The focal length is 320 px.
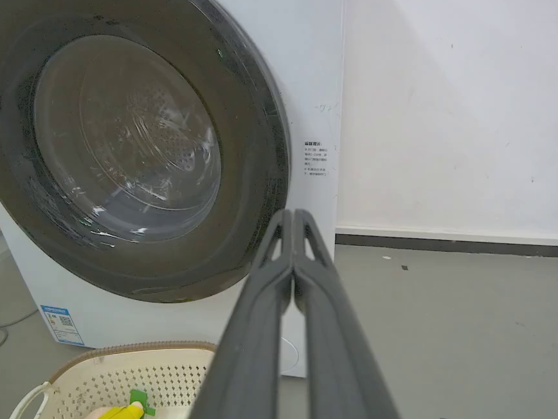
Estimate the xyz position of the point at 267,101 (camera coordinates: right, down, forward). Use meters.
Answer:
(-0.014, -0.121, 0.351)

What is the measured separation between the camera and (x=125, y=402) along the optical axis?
569 mm

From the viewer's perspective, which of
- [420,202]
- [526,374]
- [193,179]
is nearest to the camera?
[193,179]

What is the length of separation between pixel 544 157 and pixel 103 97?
1050 mm

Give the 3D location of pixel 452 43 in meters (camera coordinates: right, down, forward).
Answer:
(0.425, -0.408, 0.743)

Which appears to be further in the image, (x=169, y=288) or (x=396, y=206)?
(x=396, y=206)

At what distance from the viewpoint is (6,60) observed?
1.336 ft

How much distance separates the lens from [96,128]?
0.503m

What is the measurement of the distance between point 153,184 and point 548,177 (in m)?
1.015

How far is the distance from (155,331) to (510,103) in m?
0.996

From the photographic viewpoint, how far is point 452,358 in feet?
2.177

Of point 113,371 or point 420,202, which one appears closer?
point 113,371

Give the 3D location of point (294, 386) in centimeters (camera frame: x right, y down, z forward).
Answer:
(3.1, 34.9, 62.5)

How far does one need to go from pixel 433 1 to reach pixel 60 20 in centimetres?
76.4

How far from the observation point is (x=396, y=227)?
3.250ft

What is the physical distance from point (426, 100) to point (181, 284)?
74.5 cm

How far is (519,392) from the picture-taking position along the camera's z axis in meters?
0.584

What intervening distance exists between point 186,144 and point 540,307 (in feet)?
3.027

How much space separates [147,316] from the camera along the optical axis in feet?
1.999

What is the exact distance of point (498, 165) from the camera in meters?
0.852

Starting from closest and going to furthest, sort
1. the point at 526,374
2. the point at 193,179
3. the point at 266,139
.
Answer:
the point at 266,139
the point at 193,179
the point at 526,374

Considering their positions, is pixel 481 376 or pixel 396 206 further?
pixel 396 206

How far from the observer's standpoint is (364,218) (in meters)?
0.998
